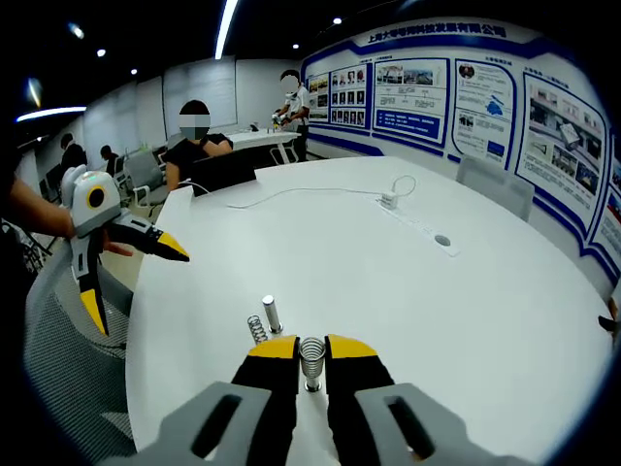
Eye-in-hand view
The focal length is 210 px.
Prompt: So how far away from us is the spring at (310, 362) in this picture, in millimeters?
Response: 107 millimeters

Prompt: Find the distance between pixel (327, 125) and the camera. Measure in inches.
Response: 138.1 inches

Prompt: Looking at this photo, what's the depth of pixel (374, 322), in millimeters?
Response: 232 millimeters

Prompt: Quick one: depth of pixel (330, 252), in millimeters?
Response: 347 millimeters

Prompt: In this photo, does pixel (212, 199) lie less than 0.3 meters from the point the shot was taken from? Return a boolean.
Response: false

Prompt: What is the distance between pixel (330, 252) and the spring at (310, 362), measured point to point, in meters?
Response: 0.247 meters

